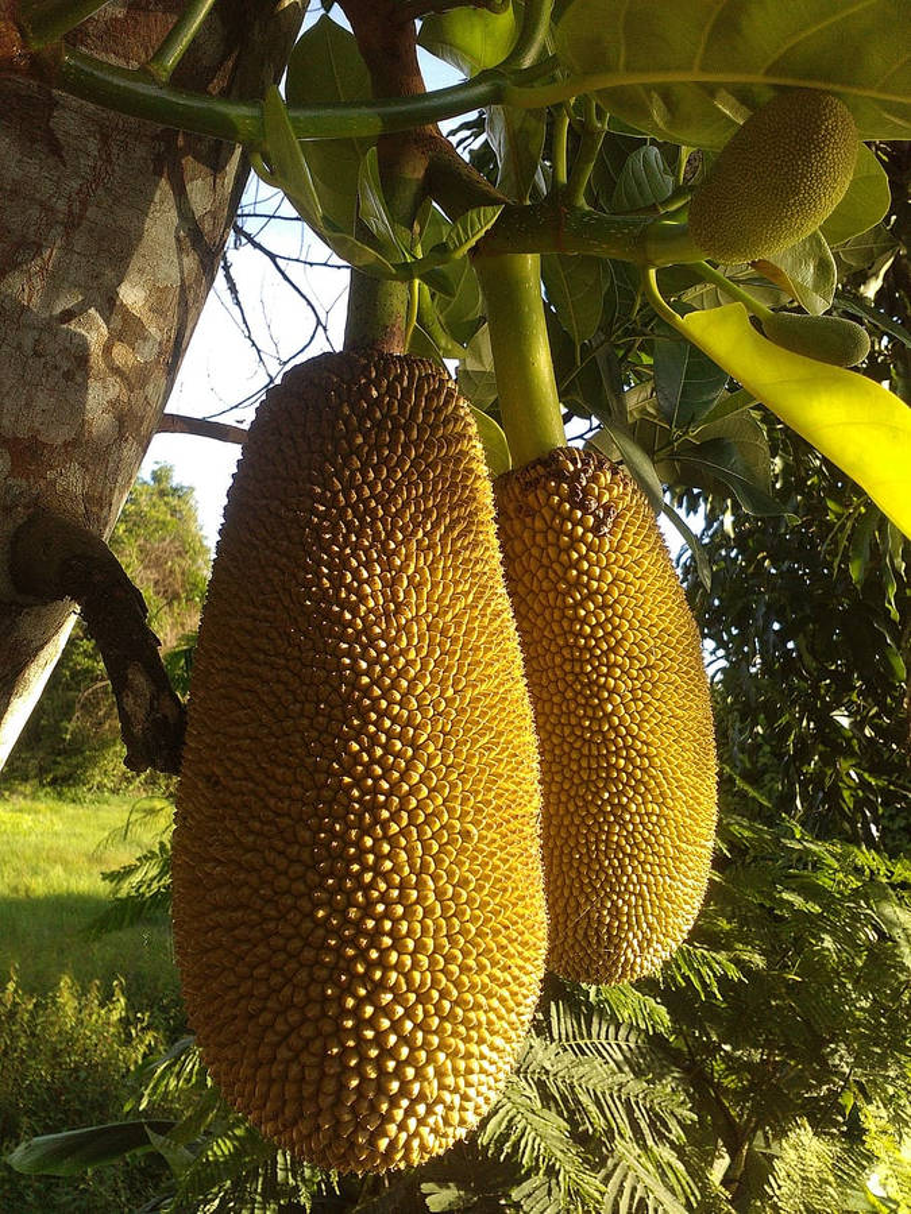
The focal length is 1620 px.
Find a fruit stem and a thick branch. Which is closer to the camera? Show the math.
Fruit stem: at (522, 354), depth ≈ 106.3 cm
Thick branch: at (109, 626), depth ≈ 82.3 cm
Comparison: 82.3 < 106.3
Closer to the camera: thick branch
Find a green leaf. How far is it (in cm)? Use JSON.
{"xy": [331, 82], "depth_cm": 105.8}
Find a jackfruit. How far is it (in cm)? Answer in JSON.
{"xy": [362, 777], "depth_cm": 79.6}
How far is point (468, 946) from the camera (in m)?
0.805
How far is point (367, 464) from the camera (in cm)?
87.6
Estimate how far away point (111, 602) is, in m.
0.825
